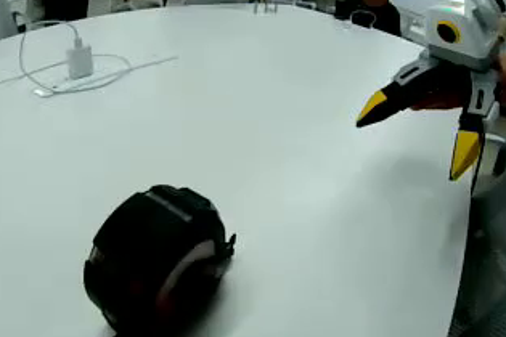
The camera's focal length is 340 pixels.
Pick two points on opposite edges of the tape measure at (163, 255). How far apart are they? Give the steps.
Real size ~ 8.3 cm
Opposite edges: (104, 315), (213, 206)
Size in pixels = sqrt((213 - 104)**2 + (315 - 206)**2) = 154 px
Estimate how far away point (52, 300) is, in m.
0.215
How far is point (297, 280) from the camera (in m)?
0.254
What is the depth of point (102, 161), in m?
0.348
